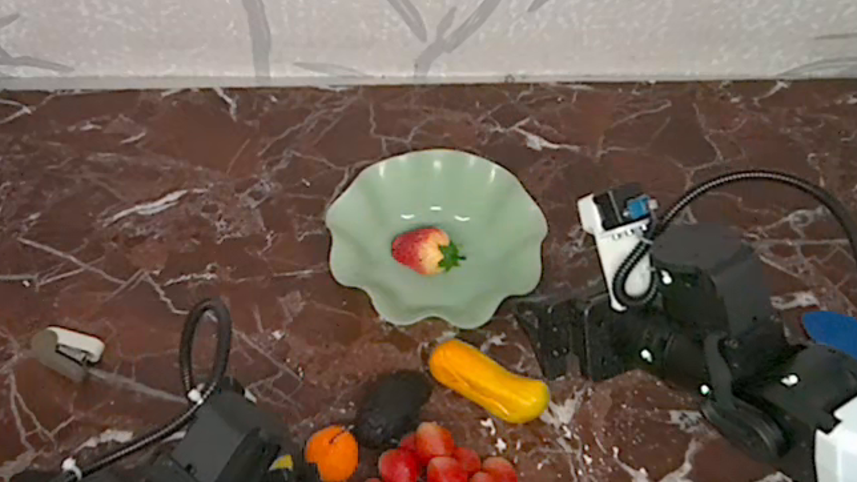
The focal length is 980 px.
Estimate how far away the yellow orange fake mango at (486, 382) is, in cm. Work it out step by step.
Physical size ≈ 11.9 cm
Opposite edges: (429, 356), (544, 408)
Size in pixels = √((544 - 429)² + (408 - 356)²) = 126 px
Distance from the camera = focal length · physical size / size in pixels = 980 · 11.9 / 126 = 92.6 cm
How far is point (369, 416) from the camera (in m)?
0.91
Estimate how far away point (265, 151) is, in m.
1.17
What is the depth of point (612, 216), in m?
0.74
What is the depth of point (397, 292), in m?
1.04
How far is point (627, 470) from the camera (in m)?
0.92
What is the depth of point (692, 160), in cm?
117.2
